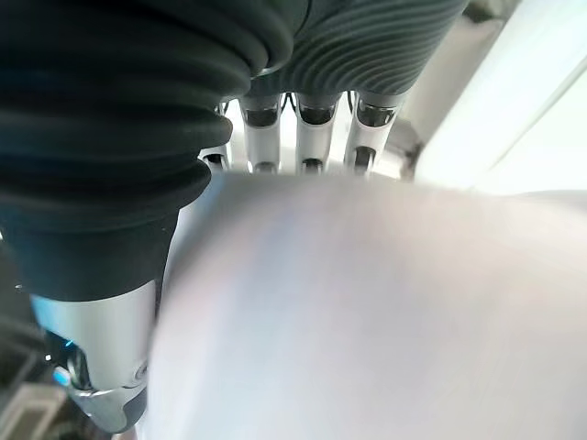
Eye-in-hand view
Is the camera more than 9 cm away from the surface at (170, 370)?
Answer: yes
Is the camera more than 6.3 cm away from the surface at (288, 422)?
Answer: yes
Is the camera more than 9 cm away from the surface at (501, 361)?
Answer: yes
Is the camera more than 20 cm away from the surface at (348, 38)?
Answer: no
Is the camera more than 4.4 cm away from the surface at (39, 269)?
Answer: yes
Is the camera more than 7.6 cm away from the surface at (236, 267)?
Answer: yes
